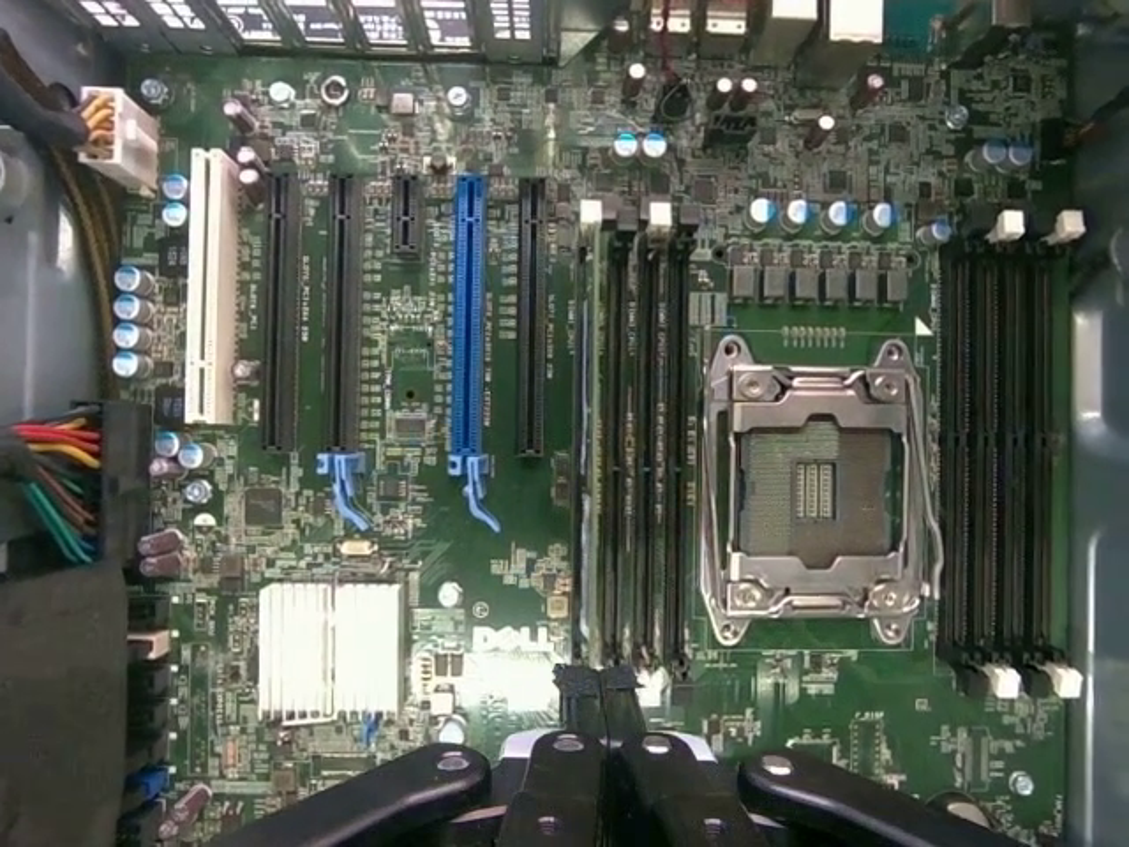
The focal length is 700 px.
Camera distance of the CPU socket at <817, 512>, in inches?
9.2 in.
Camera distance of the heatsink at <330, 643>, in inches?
8.7 in.
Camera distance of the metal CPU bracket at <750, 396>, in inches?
9.1 in.
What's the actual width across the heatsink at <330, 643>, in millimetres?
45 mm.
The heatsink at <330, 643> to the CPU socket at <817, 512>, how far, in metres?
0.165 m.
